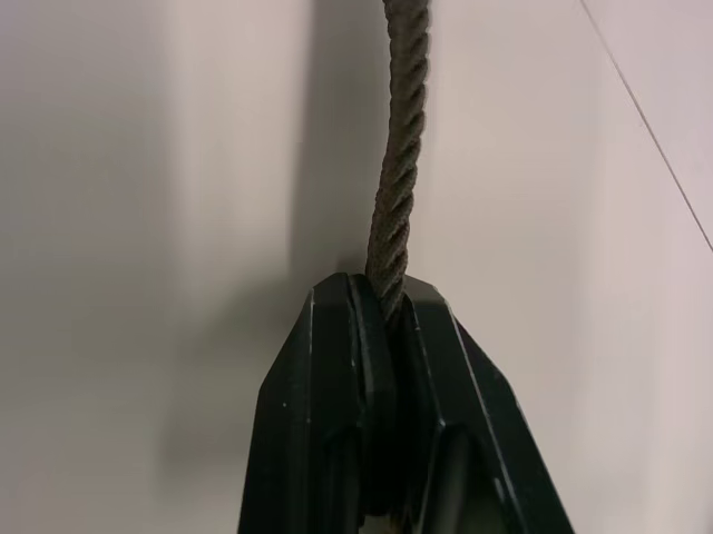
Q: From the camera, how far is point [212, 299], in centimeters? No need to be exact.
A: Estimated at 9 cm.
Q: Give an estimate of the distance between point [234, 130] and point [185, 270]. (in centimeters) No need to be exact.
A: It's about 3 cm.
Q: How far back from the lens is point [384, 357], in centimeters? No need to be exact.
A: Roughly 6 cm.
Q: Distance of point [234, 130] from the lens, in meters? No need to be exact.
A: Somewhere near 0.09 m.
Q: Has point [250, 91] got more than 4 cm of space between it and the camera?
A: yes
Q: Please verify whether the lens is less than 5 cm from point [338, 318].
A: no
